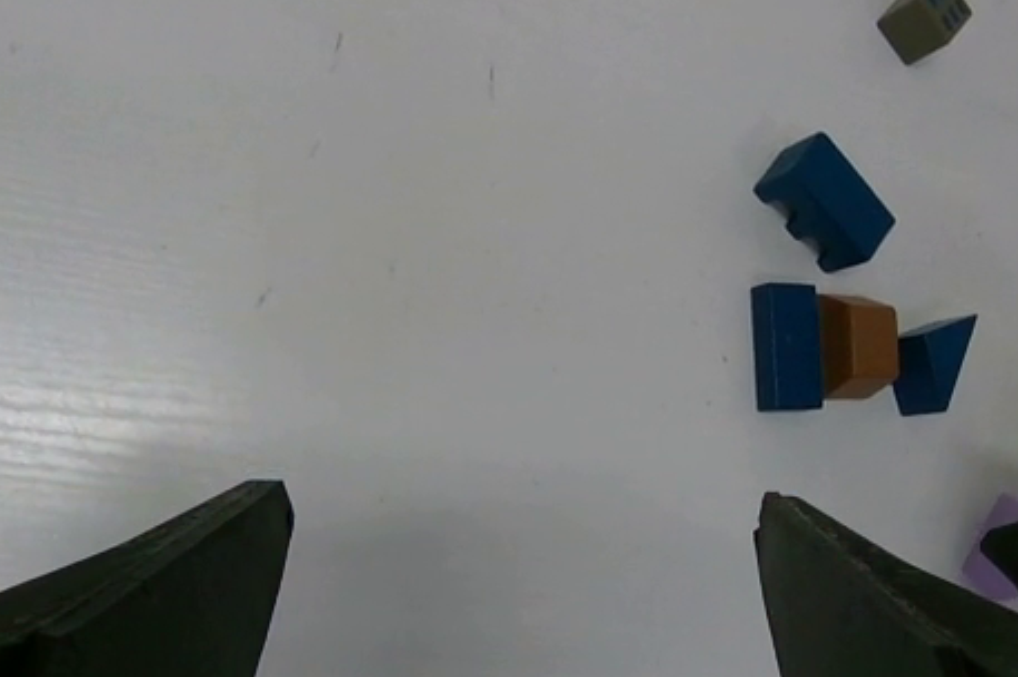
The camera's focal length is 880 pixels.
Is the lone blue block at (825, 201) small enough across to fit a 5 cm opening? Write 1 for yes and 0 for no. 1
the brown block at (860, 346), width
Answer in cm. Approximately 3.6 cm.
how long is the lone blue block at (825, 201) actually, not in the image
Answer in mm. I'd put the lone blue block at (825, 201) at 65 mm.
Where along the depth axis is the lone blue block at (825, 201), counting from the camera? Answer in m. 0.401 m or so.
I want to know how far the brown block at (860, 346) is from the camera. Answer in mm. 412 mm or so.
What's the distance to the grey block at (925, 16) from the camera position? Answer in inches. The depth is 17.4 in.
